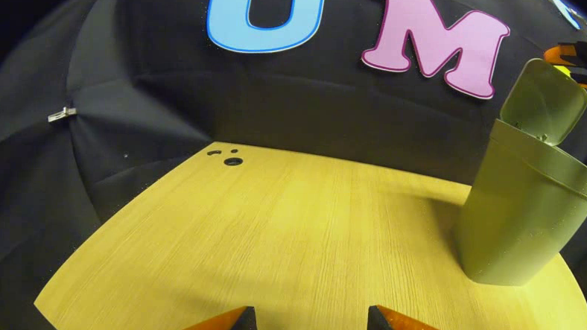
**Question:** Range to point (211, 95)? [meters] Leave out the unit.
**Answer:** 0.66

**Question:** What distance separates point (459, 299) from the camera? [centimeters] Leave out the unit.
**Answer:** 25

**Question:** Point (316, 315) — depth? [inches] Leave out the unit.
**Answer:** 10

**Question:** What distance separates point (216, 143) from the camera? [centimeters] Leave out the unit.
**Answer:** 77

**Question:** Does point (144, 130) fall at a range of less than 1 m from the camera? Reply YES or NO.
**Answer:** YES

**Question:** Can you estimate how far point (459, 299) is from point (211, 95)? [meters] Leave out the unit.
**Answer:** 0.80

